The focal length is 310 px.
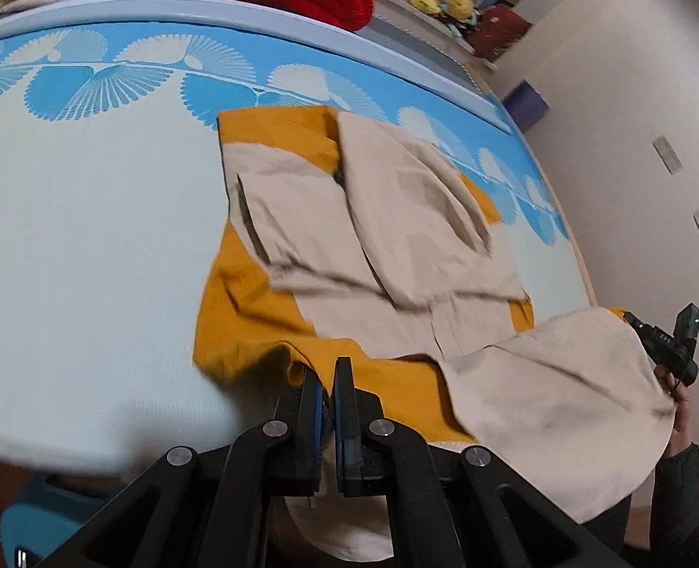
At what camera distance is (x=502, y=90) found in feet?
4.218

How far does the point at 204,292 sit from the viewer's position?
286 mm

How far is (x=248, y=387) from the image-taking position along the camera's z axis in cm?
28.2

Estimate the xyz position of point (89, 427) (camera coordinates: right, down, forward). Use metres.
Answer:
(-0.229, 0.130, 0.182)

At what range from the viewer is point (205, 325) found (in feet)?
0.896

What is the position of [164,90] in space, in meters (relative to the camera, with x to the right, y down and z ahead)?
(-0.278, -0.300, 0.346)

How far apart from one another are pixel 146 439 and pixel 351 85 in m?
0.725

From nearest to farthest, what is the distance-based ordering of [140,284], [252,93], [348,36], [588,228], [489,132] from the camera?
[140,284] → [252,93] → [348,36] → [489,132] → [588,228]

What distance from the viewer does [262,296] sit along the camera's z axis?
305mm

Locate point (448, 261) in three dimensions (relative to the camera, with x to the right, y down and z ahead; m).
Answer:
(0.147, -0.033, 0.443)

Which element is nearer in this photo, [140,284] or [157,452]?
[157,452]

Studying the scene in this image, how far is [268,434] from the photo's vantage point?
0.076 meters

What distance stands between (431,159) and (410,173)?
6.5 cm

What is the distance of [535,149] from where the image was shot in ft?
4.435

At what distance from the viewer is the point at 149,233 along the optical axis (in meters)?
0.279

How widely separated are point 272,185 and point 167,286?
168mm

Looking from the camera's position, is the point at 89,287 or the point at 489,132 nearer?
the point at 89,287

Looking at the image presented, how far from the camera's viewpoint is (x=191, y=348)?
0.875 ft

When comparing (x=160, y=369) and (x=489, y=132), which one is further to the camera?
(x=489, y=132)

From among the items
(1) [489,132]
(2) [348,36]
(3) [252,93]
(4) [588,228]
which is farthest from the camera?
(4) [588,228]

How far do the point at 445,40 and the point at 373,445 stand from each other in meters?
1.687

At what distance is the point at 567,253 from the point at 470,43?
3.813ft

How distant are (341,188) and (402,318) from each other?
187 millimetres
